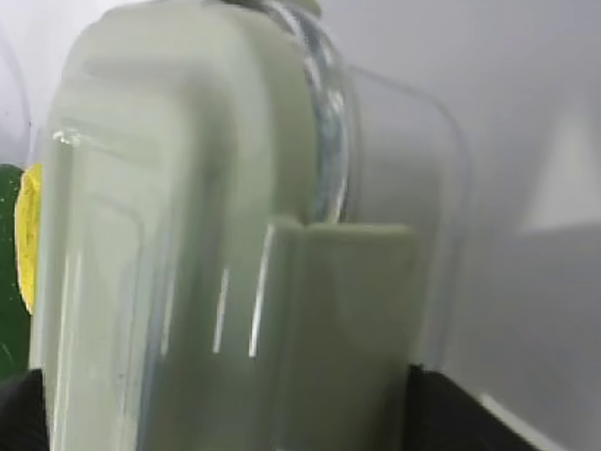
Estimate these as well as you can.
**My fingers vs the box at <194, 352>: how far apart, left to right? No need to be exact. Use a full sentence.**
The horizontal offset in the image from the tool tip to the box at <194, 352> is 4 mm left.

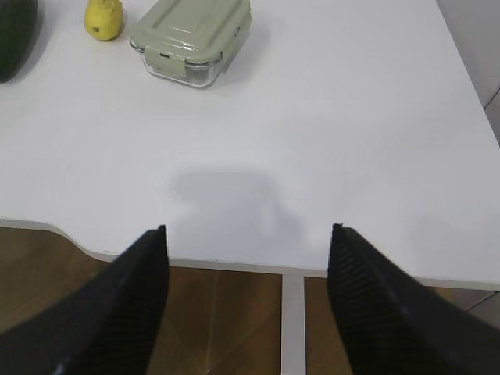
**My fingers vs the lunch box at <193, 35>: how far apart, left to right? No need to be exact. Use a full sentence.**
The horizontal offset in the image from the tool tip to the lunch box at <193, 35> is 51 mm left.

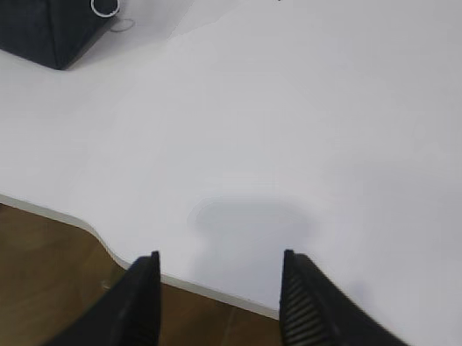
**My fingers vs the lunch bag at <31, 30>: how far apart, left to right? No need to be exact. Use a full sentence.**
The horizontal offset in the image from the tool tip to the lunch bag at <31, 30> is 183 mm left.

